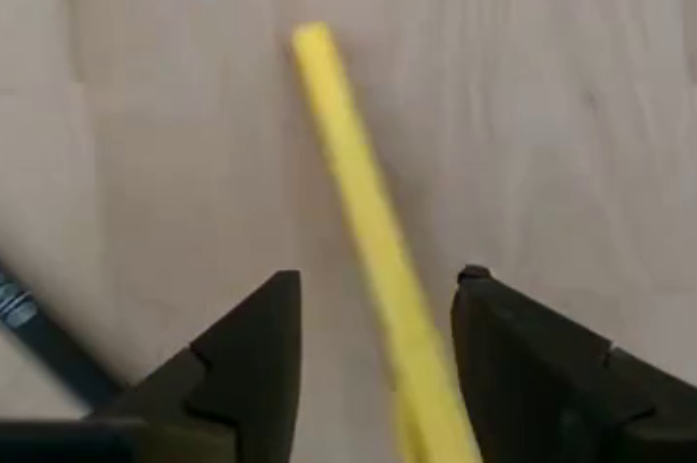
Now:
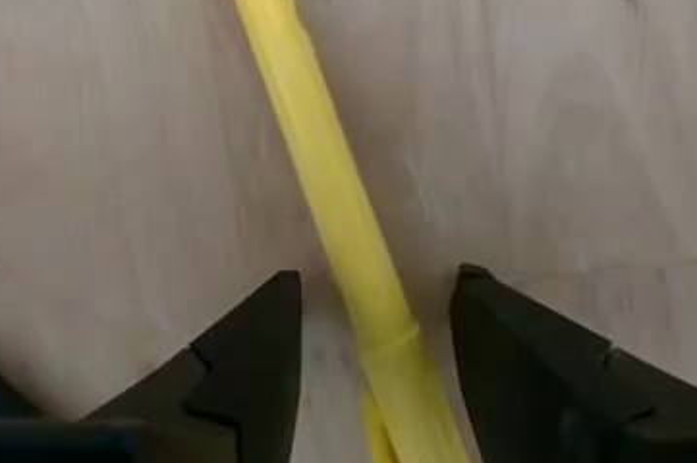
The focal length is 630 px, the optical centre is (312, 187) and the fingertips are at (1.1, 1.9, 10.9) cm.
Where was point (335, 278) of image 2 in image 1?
[375, 293]
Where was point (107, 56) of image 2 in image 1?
[207, 125]
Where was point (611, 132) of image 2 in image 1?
[576, 196]
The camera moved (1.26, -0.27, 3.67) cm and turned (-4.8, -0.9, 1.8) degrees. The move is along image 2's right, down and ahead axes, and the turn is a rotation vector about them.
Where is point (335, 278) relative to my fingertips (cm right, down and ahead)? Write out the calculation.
In image 1: (375, 293)
Lens distortion: small
With the camera's turn undone = (375, 293) rotated by (4.8, 0.9, -1.8) degrees = (387, 237)
Parallax in x = 387 - 335 = 52 px
Pixels from centre = 387 - 312 = 75 px
Depth = (focal length × move right - pixels from centre × move ahead) / parallax = (630 × 1.26 - 75 × 3.67) / 52 = (793.8 - 275.25) / 52 = 518.55 / 52 = 10.0 cm
Right of the camera = (x - centre x) × depth / focal length = (335 - 312) × 10.0 / 630 = 0.4 cm
Down from the camera = (y - centre y) × depth / focal length = (278 - 187) × 10.0 / 630 = 1.4 cm
Offset = (right, down, depth) - fingertips = (0.4, 1.4, 10.0) - (1.1, 1.9, 10.9) = (-0.7, -0.5, -0.9) cm
Between the fingers? yes
